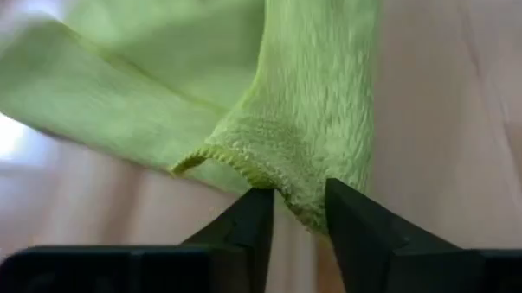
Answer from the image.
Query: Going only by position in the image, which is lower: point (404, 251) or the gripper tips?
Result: point (404, 251)
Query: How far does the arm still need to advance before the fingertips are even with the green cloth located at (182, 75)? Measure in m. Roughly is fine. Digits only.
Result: 0.07
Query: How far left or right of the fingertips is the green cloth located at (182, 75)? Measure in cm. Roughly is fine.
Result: 7 to the left
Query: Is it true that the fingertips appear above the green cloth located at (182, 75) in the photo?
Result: no
